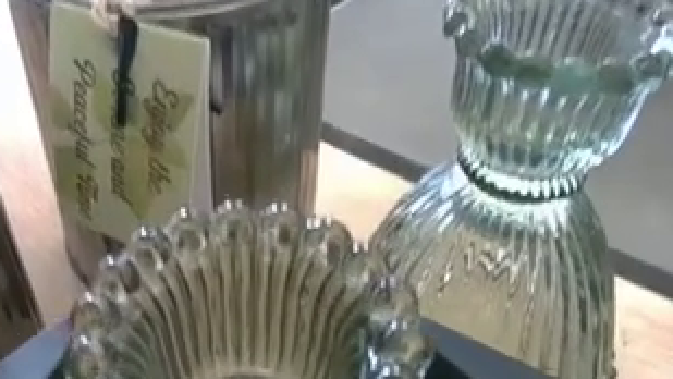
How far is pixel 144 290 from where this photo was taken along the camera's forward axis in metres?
0.10

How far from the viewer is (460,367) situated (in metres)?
0.09

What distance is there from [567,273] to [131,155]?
9.2 cm

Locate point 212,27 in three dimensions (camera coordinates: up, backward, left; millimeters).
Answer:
(31, -135, 24)

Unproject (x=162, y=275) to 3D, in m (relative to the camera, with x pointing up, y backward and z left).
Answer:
(-0.013, -0.103, 0.026)

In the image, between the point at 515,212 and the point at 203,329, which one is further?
the point at 515,212

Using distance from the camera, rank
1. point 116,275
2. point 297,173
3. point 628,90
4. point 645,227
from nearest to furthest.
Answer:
point 116,275 < point 628,90 < point 297,173 < point 645,227

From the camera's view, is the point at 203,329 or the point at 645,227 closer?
the point at 203,329

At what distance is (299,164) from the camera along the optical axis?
0.587 ft

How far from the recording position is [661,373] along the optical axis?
0.612ft

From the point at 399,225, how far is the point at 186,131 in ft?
0.18

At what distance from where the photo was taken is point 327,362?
0.11m

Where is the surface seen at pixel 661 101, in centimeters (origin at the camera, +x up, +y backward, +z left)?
(22.3, -206.6, -82.4)

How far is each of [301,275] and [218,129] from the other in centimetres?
5.1

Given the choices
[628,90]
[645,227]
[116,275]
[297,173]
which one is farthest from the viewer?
[645,227]

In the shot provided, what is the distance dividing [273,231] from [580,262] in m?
0.08

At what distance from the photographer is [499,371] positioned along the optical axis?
0.293ft

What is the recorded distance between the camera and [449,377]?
0.301 ft

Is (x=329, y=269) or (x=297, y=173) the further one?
(x=297, y=173)

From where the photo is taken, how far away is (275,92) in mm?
155

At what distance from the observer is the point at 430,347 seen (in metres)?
0.10

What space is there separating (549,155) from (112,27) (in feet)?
0.27
